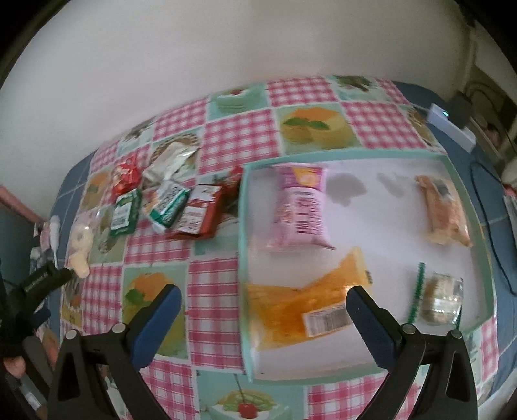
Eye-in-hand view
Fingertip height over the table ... 6.6 centimetres
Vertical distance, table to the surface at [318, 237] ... 3.1 centimetres
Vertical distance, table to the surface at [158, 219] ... 2.5 centimetres
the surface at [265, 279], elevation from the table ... 0.0 centimetres
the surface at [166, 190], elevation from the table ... 2.4 centimetres
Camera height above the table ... 19.7 centimetres
